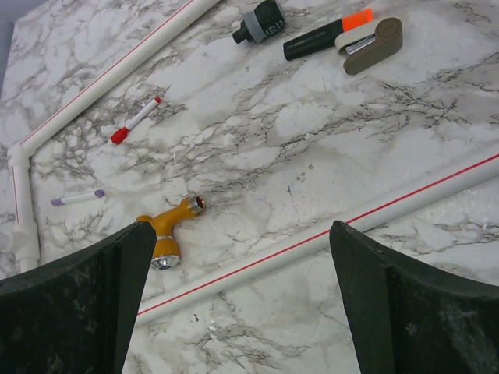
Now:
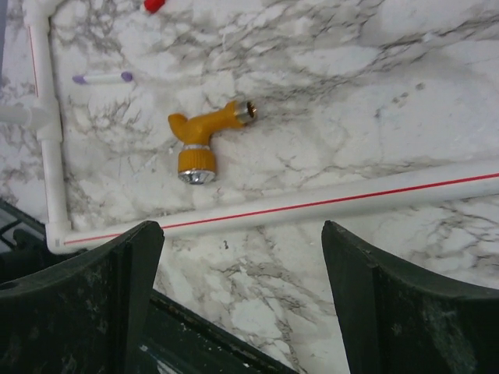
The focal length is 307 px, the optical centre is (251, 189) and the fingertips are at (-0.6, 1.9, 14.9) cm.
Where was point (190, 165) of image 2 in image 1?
[158, 253]
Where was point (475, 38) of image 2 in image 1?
[334, 133]
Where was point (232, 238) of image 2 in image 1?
[200, 310]
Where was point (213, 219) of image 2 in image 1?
[182, 294]
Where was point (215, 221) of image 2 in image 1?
[184, 296]
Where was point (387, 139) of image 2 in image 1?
[299, 206]
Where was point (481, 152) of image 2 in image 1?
[358, 202]
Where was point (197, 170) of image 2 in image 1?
[164, 256]
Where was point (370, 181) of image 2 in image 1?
[293, 237]
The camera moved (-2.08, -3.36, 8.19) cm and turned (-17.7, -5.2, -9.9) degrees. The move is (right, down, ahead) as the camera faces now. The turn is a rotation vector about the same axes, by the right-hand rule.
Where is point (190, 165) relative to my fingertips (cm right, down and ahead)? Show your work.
Same point in image 1: (158, 253)
Lens distortion: small
Corrected for the turn = (158, 253) rotated by (17.7, 5.2, 9.9) degrees = (187, 143)
Disparity in y = 143 - 165 = -22 px
Pixels from centre = 143 - 189 = -46 px
Depth = (focal length * move down - pixels from centre * move ahead) / disparity = (307 * (-3.36) - (-46) * 8.19) / (-22) = (-1031.52 - (-376.74)) / (-22) = -654.78 / (-22) = 29.8 cm
Right of the camera = (x - centre x) * depth / focal length = (190 - 251) * 29.8 / 307 = -5.9 cm
Down from the camera = (y - centre y) * depth / focal length = (165 - 189) * 29.8 / 307 = -2.3 cm
From the fingertips = (right, down, depth) - fingertips = (-5.9, -2.3, 29.8) - (-0.6, 1.9, 14.9) = (-5.3, -4.2, 14.9) cm
Between the fingers? no
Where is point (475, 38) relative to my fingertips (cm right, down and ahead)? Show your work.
Same point in image 1: (334, 133)
Lens distortion: small
Corrected for the turn = (334, 133) rotated by (17.7, 5.2, 9.9) degrees = (394, 43)
Disparity in x = 394 - 475 = -81 px
Pixels from centre = 394 - 251 = 143 px
Depth = (focal length * move right - pixels from centre * move ahead) / disparity = (307 * (-2.08) - 143 * 8.19) / (-81) = (-638.56 - 1171.17) / (-81) = -1809.73 / (-81) = 22.3 cm
Right of the camera ~ 16.5 cm
Down from the camera ~ -11.1 cm
From the fingertips = (right, down, depth) - fingertips = (16.5, -11.1, 22.3) - (-0.6, 1.9, 14.9) = (17.1, -13.0, 7.4) cm
Between the fingers? no
